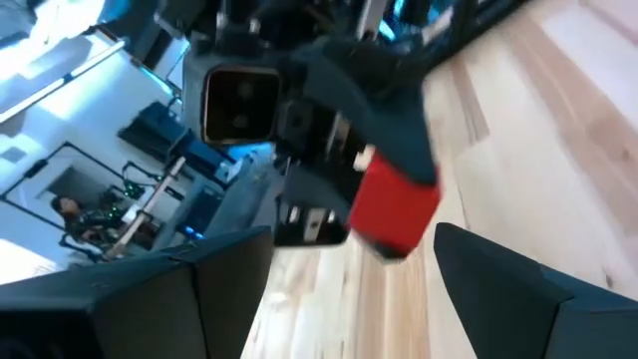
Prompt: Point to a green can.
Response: I can't spot any green can.

